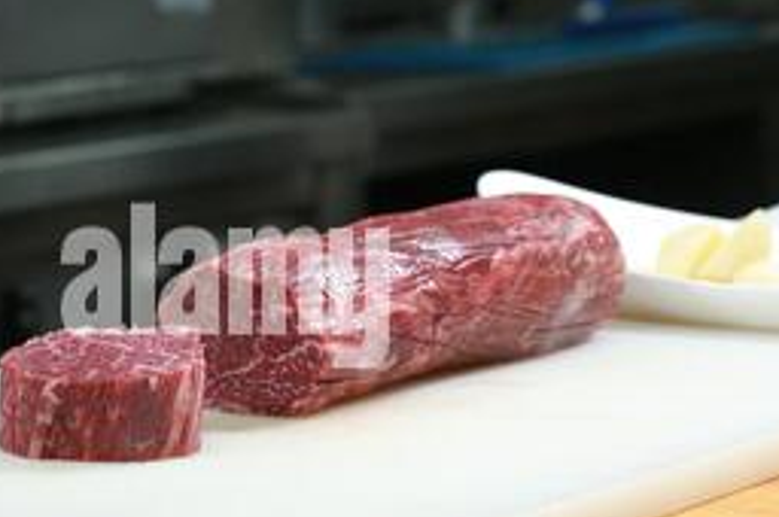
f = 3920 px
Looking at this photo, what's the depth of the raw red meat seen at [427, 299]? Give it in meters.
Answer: 1.8
